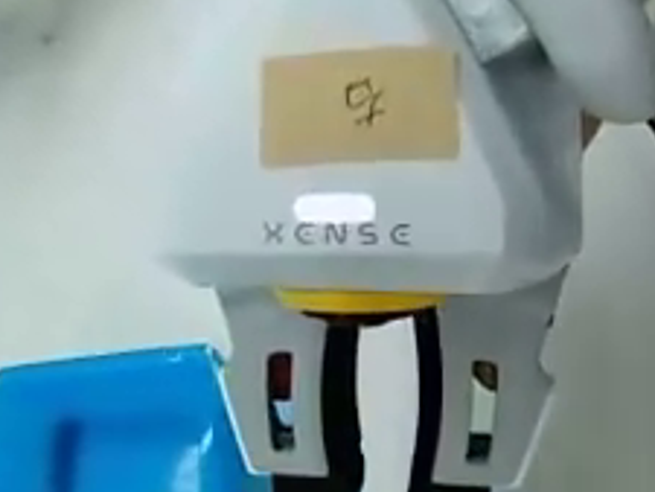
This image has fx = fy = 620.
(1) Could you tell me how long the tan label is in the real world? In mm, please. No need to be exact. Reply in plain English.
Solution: I'd put the tan label at 25 mm.
